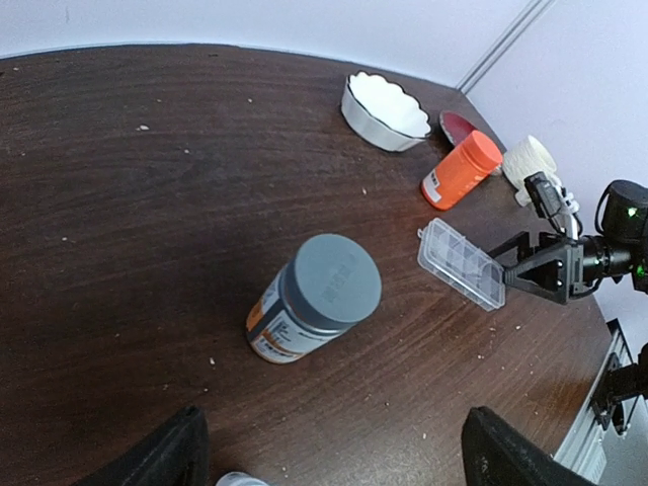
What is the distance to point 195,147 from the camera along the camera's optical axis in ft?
1.017

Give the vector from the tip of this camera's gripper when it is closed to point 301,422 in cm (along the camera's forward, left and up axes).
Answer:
(14.0, 2.5, -7.4)

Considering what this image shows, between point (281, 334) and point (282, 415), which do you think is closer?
point (281, 334)

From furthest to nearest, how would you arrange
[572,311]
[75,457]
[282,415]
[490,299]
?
[572,311]
[490,299]
[282,415]
[75,457]

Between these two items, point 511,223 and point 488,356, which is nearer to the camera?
point 488,356

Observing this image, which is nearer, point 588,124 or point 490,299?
point 490,299

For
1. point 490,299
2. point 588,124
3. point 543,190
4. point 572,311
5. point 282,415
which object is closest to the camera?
point 282,415

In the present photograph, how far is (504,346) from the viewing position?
1.229 ft

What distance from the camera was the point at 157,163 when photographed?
11.08 inches

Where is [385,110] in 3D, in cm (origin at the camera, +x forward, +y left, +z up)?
(48.2, -7.9, 21.5)

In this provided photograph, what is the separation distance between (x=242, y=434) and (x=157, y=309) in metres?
0.109

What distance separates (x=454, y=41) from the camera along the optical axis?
2.085 ft

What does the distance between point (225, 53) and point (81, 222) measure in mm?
321

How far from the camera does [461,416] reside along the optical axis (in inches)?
11.72

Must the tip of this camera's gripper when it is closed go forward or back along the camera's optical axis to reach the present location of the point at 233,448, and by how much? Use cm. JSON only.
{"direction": "forward", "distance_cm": 10.9}

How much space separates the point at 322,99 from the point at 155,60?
0.236 meters

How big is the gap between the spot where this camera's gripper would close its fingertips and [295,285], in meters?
0.085

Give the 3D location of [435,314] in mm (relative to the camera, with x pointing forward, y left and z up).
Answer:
(346, -109, -65)

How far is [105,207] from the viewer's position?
239mm

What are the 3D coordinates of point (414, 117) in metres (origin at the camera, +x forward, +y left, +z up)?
(0.474, -0.122, 0.202)

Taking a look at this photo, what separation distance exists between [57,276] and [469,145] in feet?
1.411

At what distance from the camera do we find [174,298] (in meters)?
0.235

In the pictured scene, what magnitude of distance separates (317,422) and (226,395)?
0.072m

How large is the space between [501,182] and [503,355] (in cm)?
36.5

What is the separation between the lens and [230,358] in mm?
234

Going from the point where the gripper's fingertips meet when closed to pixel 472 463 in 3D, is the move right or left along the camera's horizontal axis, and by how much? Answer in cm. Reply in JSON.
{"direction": "right", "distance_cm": 4.3}

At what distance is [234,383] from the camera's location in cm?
22.6
